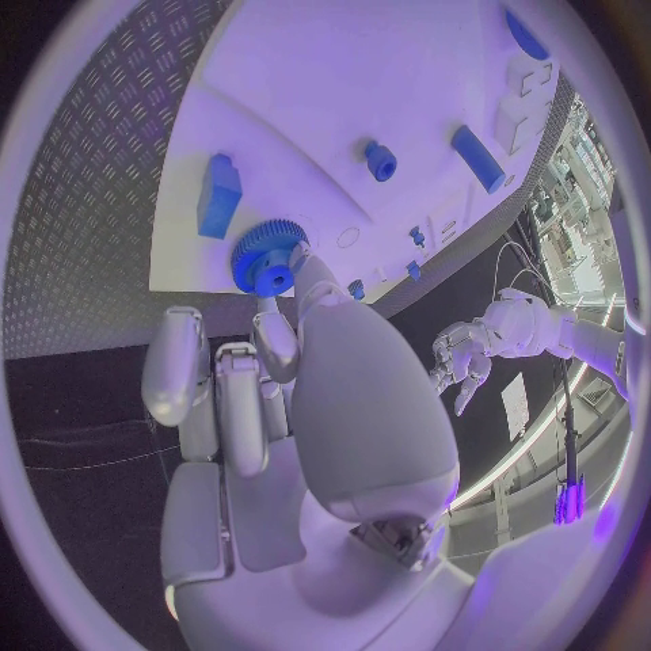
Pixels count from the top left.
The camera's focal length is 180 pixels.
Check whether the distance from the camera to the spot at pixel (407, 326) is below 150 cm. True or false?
true

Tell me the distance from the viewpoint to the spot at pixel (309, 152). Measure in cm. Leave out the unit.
6.8

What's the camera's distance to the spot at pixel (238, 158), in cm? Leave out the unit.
6.5

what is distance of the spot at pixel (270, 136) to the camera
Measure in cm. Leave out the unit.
6.3

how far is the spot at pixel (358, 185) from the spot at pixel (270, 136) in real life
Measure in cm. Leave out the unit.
5.6

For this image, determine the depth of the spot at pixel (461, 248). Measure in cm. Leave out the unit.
35.8

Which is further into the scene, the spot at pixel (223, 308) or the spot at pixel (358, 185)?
spot at pixel (223, 308)

